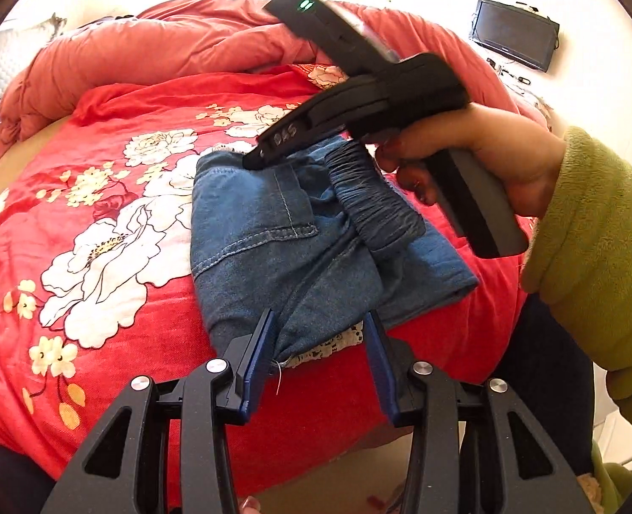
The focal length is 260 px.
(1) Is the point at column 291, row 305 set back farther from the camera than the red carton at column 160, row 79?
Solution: I don't see a red carton.
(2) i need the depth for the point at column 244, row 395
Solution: Approx. 2.7 inches
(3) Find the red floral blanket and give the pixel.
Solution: column 106, row 197
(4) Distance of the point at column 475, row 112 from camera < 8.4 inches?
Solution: Yes
